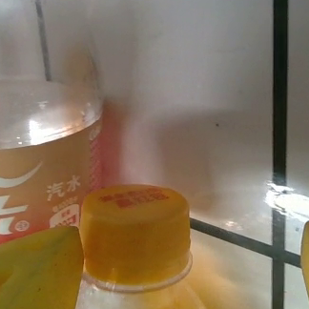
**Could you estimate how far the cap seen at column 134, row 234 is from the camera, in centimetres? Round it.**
9

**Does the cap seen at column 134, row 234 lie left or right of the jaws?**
left

